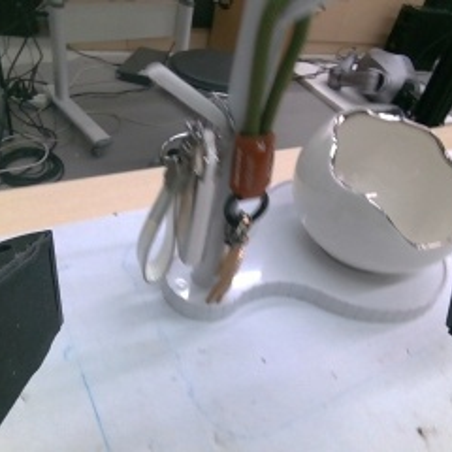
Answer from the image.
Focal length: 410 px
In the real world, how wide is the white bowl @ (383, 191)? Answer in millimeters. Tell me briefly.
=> The width across the white bowl @ (383, 191) works out to 121 mm.
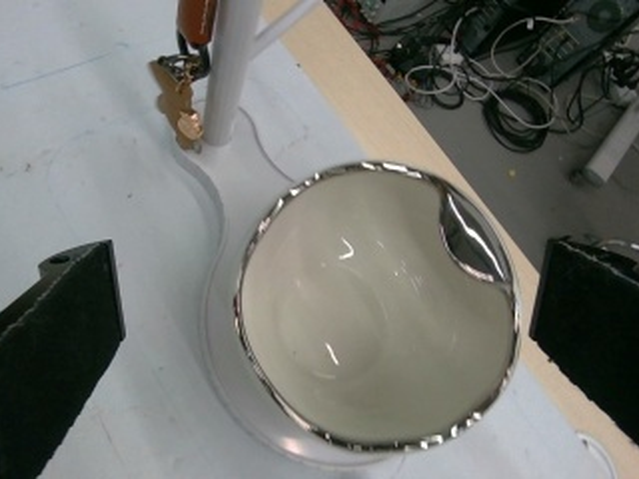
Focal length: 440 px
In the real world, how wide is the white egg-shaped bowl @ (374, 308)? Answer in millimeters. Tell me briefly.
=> The width across the white egg-shaped bowl @ (374, 308) works out to 122 mm.
